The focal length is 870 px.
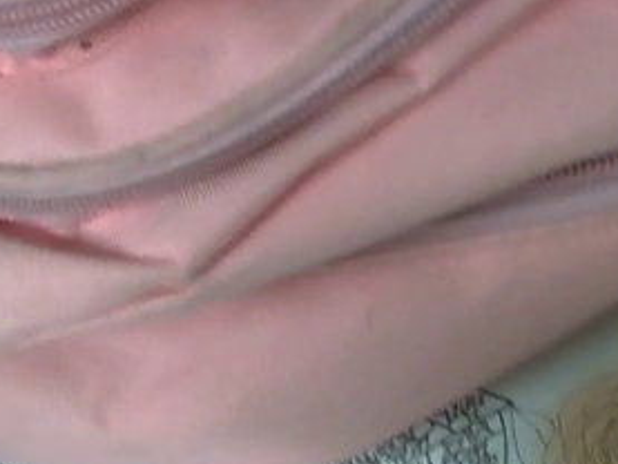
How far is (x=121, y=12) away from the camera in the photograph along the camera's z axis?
0.489ft

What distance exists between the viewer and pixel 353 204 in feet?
0.506

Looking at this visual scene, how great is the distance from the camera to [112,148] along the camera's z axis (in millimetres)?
154

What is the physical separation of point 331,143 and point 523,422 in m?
0.089

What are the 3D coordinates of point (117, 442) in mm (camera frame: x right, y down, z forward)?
(-41, 45, 182)

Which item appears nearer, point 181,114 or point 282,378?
point 181,114

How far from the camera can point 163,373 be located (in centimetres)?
17.6

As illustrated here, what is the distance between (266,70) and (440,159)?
1.32 inches

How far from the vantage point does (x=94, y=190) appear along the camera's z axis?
152mm

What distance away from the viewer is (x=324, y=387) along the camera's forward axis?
0.177 m

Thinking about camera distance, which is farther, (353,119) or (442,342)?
(442,342)

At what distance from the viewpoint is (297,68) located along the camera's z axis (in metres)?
0.149

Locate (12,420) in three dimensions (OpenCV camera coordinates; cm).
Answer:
(-6.6, 4.2, 18.7)

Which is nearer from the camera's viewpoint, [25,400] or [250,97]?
[250,97]

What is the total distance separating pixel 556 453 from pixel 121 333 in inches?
3.91

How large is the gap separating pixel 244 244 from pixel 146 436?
5.4 centimetres

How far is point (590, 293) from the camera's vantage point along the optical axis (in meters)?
0.180

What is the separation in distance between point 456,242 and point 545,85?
3.4 cm

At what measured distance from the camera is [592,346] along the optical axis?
206 mm

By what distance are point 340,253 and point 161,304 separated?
33mm

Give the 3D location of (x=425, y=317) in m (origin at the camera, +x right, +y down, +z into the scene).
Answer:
(0.022, 0.017, 0.175)
